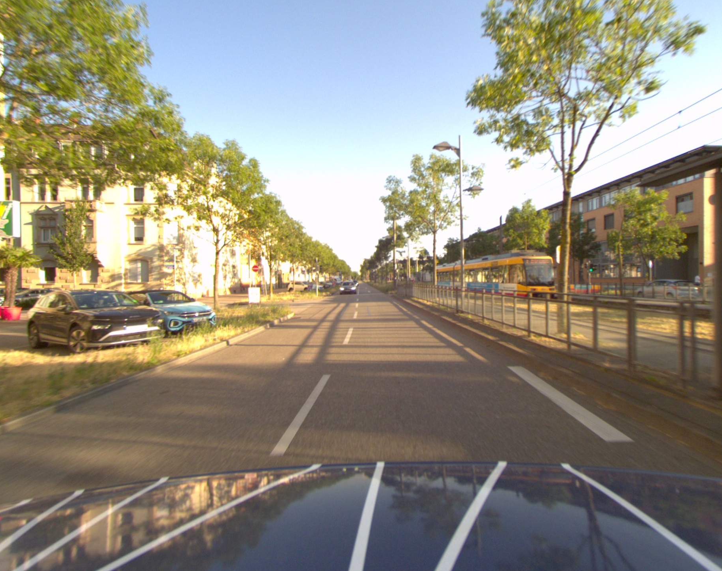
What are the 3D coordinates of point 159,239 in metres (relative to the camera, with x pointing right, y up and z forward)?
(-17.87, 4.13, 33.32)

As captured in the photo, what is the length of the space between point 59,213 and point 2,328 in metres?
22.1

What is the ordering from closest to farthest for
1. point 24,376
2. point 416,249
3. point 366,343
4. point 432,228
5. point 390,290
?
1. point 24,376
2. point 366,343
3. point 432,228
4. point 416,249
5. point 390,290

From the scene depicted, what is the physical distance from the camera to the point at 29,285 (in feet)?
109

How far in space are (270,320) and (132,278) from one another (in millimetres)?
25474

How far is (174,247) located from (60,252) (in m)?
9.34

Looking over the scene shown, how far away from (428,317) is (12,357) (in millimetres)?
12537

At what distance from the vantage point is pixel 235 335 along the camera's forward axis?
1086cm

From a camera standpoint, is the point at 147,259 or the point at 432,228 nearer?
the point at 432,228

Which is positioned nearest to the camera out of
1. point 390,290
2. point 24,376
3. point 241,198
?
point 24,376

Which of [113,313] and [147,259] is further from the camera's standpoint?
[147,259]

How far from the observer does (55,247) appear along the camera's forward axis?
33.1 m

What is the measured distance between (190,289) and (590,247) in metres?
45.3

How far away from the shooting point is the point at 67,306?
31.5 ft

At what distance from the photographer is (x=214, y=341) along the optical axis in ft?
32.6

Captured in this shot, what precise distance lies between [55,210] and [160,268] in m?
10.1

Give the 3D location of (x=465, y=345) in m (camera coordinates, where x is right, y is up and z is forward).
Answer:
(2.52, -1.44, 8.47)

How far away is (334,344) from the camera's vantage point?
9.71 metres

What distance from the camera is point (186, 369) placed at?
7.50m

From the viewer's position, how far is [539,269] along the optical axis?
2444cm

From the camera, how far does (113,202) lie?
3301 cm

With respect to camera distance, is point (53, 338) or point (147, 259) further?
point (147, 259)

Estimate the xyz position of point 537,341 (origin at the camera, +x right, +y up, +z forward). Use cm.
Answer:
(377, -119, 740)
